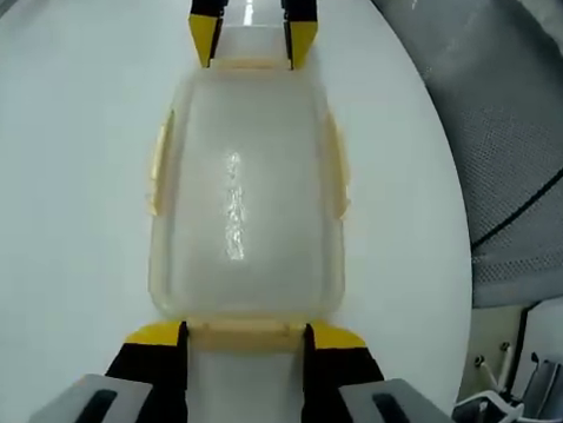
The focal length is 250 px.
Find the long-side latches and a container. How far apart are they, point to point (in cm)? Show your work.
Long-side latches: at (161, 158), depth ~ 15.2 cm
Container: at (240, 205), depth ~ 14.6 cm
Offset in the image plane ~ 6.0 cm
Depth offset = 15.2 - 14.6 = 0.6 cm
Straight-line distance = sqrt(offset in the image plane**2 + depth offset**2) = sqrt(6.0**2 + 0.6**2) = 6.0 cm
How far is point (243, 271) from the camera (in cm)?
13.6
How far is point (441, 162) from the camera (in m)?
0.159
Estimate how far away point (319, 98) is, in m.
0.170
